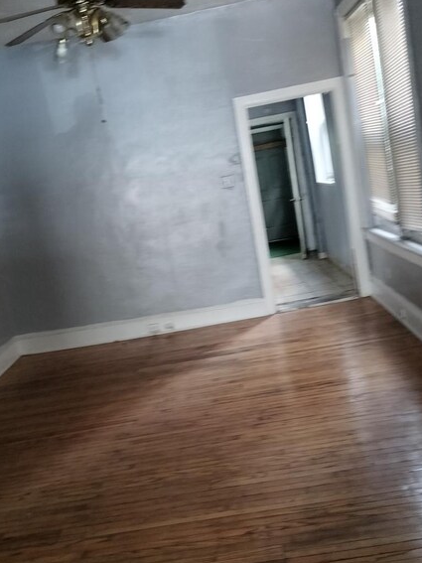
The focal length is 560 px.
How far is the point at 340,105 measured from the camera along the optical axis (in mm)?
5422

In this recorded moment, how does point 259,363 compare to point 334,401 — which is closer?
point 334,401

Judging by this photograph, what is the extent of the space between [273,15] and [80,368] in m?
3.83

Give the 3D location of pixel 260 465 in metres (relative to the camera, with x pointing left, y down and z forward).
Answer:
(-0.27, 0.98, 3.06)

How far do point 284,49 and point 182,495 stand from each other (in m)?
4.23

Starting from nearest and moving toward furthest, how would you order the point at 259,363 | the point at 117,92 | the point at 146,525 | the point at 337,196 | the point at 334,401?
1. the point at 146,525
2. the point at 334,401
3. the point at 259,363
4. the point at 117,92
5. the point at 337,196

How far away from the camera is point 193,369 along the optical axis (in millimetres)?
4681

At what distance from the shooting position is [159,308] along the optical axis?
5.89 metres

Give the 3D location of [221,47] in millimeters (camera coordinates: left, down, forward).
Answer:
(-106, -2277, 5358)

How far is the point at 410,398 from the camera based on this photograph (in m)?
3.47

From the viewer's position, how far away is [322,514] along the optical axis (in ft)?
8.38

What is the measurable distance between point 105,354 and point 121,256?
39.9 inches

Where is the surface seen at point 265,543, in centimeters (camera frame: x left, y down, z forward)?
(-23, 111, 244)

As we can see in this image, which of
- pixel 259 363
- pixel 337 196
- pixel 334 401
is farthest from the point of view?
pixel 337 196

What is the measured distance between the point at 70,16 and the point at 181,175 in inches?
95.4

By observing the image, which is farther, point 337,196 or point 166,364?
point 337,196

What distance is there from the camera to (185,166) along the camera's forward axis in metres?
5.59

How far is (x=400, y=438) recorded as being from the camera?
3059mm

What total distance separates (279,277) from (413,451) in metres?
4.79

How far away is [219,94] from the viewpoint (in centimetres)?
545

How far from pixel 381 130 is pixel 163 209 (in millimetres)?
2226

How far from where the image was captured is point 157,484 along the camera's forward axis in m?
3.07

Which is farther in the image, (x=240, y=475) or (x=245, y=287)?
(x=245, y=287)
